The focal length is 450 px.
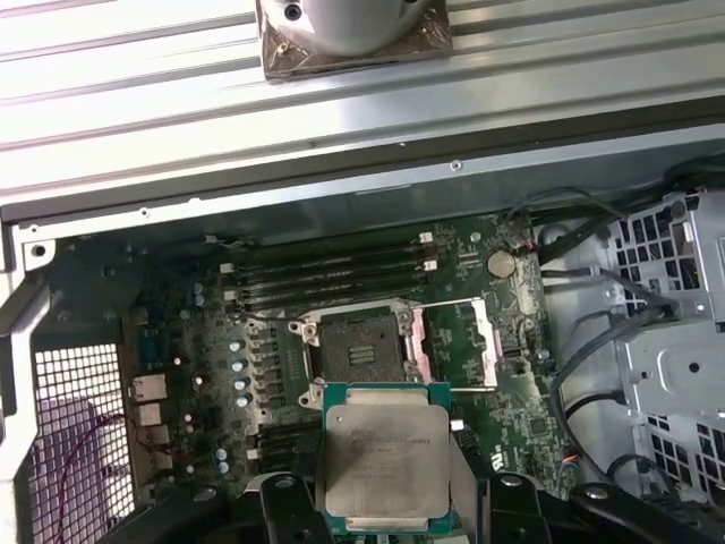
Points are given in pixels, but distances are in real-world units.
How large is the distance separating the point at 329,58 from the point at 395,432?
0.319 m

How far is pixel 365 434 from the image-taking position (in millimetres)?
157

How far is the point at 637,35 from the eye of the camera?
373 mm

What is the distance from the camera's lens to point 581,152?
0.194 m

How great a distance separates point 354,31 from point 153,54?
0.178 meters

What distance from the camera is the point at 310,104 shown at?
1.238 ft

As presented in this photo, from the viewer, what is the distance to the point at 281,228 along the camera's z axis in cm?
31.3

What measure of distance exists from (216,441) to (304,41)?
0.320 meters

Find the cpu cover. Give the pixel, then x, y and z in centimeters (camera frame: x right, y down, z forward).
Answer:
(453, 340), at (7.0, 4.7, 33.7)

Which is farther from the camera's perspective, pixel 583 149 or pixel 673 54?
pixel 673 54

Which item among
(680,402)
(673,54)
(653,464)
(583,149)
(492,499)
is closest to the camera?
(492,499)

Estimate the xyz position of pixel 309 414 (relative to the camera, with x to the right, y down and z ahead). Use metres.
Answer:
(-0.037, 0.102, 0.334)

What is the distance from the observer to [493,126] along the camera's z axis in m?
0.362

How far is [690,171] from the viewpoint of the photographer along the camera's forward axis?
0.275 m

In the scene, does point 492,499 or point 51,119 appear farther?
point 51,119

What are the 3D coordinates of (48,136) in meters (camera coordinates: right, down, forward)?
(-0.263, -0.119, 0.375)

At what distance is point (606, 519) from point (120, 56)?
456 millimetres

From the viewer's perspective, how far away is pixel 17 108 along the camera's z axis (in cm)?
37.8
